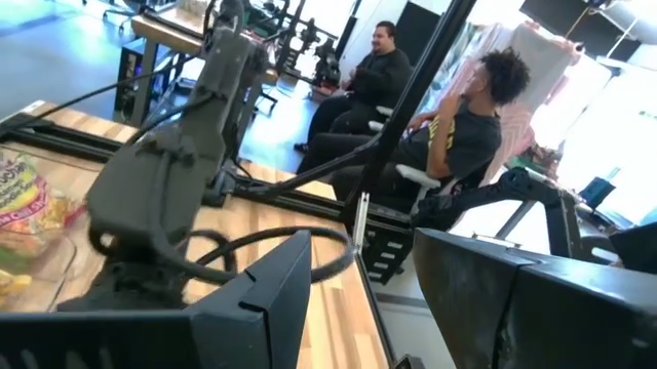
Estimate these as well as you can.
From the viewpoint of this shot, is the table @ (334,318) under 150 cm away? Reply YES or NO.
YES.

Depth reading at the point at (267,150)?
~287.6 cm.

Find the depth of the point at (41,24).
~324.5 cm.

Straight-line distance, the point at (267,150) to the table @ (334,318)?
~240.7 cm.

depth of the point at (55,146)
~65.2 cm.

How much distance separates the camera from the point at (209,301)?
~6.3 cm.

Distance, the point at (55,146) to the point at (59,208)?
~24.3 cm.

Give me the range from the camera to the point at (274,284).
~7.0 cm.

